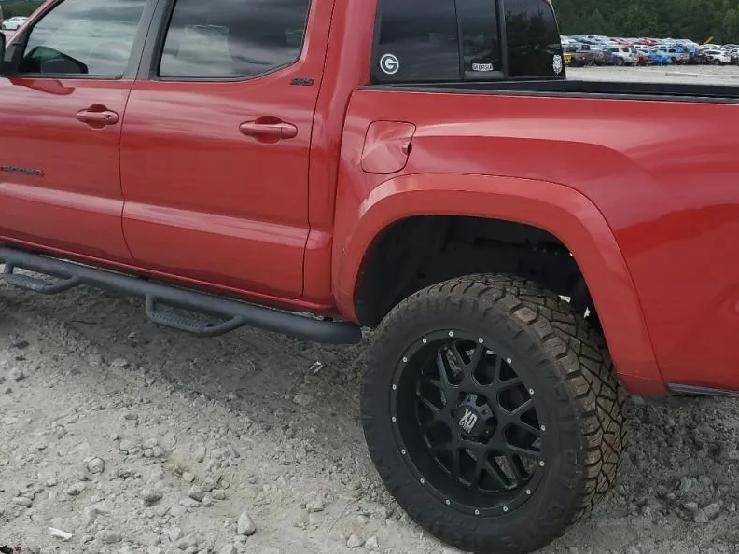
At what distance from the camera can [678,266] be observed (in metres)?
2.60

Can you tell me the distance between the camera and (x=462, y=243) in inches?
138

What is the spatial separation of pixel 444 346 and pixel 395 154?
64cm

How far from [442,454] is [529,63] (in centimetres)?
194

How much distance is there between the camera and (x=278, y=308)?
12.3 feet

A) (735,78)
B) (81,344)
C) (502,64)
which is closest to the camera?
(502,64)

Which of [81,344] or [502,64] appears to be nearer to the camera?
[502,64]

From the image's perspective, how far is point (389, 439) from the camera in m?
3.30

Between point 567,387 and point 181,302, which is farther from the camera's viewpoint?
point 181,302

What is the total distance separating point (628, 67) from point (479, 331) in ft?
154

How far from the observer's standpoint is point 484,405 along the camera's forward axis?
312cm

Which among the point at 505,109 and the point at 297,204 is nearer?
the point at 505,109

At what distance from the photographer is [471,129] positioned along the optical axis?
9.77 feet

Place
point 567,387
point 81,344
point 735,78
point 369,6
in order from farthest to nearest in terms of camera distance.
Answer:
point 735,78, point 81,344, point 369,6, point 567,387

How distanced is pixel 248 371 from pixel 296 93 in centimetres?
171

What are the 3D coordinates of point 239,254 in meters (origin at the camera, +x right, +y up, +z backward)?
(-0.48, 0.09, -3.69)

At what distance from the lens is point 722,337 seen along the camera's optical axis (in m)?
2.60

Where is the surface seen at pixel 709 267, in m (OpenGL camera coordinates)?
(0.91, 0.03, -2.56)

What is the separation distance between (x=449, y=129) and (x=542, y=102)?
32 centimetres

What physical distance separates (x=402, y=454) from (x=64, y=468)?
4.53 ft

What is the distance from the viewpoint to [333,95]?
336 centimetres

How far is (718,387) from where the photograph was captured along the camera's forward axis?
8.75 ft

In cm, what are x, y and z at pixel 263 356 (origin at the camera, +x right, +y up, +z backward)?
(-52, -39, -490)
